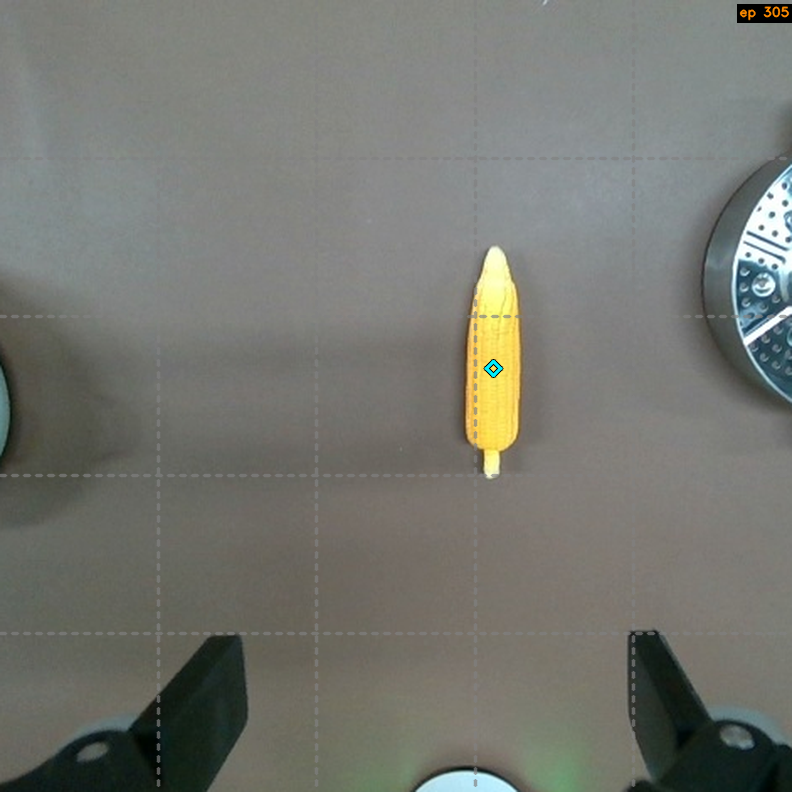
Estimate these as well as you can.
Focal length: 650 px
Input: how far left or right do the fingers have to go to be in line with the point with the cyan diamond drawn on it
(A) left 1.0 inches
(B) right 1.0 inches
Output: (B) right 1.0 inches
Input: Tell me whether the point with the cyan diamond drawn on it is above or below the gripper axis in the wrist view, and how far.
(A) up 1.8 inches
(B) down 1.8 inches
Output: (A) up 1.8 inches
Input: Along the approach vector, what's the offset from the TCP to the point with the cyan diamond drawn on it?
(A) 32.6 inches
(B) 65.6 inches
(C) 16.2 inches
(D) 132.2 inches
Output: (C) 16.2 inches
